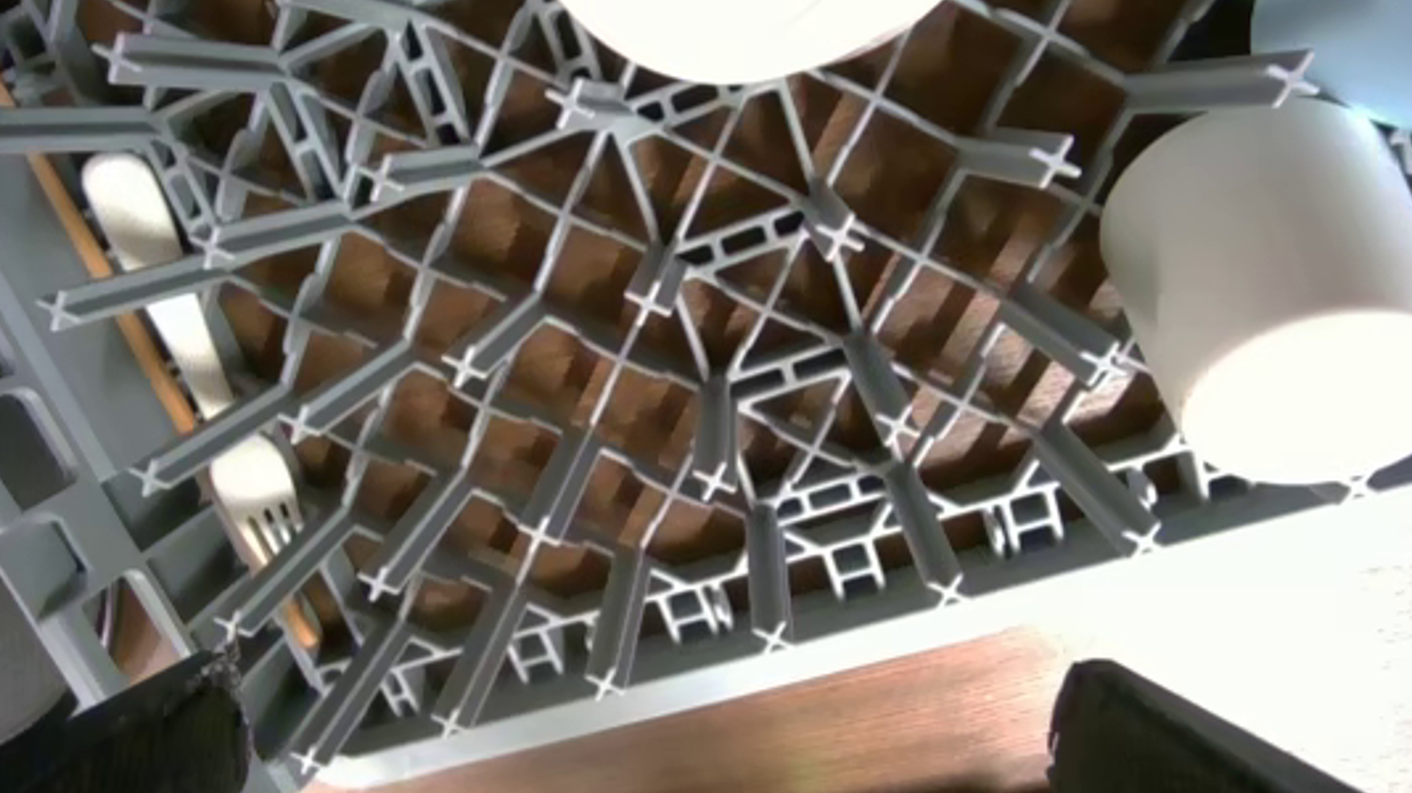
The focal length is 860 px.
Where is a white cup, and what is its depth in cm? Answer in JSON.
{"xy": [1267, 247], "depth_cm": 20.4}
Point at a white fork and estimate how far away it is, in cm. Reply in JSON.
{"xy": [255, 495], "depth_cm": 32.5}
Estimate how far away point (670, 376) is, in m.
0.31
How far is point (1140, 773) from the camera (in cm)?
8.0
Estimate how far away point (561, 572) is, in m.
0.35
